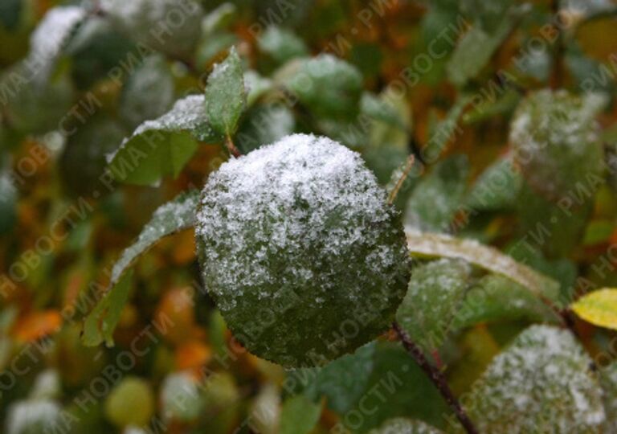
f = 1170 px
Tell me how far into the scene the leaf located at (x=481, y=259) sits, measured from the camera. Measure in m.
approximately 0.226 meters
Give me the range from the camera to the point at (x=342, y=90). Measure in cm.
approximately 29.6 centimeters
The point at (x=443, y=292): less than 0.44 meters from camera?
yes
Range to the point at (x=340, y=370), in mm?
approximately 247 millimeters
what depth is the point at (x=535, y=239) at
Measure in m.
approximately 0.305 meters
